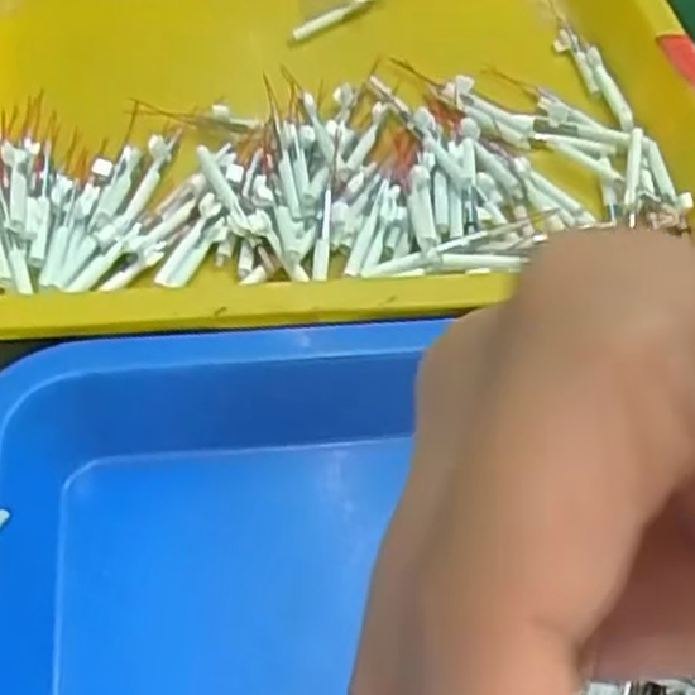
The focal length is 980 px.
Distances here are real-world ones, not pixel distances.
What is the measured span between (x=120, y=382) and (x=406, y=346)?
0.280ft

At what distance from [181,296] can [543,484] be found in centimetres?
22.8

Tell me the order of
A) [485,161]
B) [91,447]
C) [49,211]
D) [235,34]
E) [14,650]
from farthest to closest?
[235,34]
[485,161]
[49,211]
[91,447]
[14,650]

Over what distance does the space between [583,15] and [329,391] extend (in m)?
0.28

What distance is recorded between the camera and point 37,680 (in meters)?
0.26

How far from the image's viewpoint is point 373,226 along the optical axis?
0.36 metres

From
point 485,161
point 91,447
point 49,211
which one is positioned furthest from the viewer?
point 485,161

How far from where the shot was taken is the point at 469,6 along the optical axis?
1.627ft

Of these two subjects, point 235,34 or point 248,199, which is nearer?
point 248,199

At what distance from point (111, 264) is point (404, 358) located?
114 millimetres

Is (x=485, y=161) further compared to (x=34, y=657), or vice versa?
(x=485, y=161)

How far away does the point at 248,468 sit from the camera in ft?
0.99

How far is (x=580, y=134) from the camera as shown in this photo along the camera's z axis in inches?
16.32

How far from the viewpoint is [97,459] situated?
289mm

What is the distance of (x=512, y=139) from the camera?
0.41m

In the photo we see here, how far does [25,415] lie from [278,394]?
73mm

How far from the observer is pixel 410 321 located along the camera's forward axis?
0.31m

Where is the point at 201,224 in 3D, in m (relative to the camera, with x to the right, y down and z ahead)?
(-0.053, -0.044, 0.364)

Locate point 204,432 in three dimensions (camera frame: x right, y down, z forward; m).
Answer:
(-0.043, 0.026, 0.298)

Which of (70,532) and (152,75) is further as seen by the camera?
(152,75)

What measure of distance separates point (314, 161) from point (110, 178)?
3.05 inches

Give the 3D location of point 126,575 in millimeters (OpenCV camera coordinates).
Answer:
(-64, 66, 283)

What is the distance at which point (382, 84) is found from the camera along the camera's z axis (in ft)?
1.40
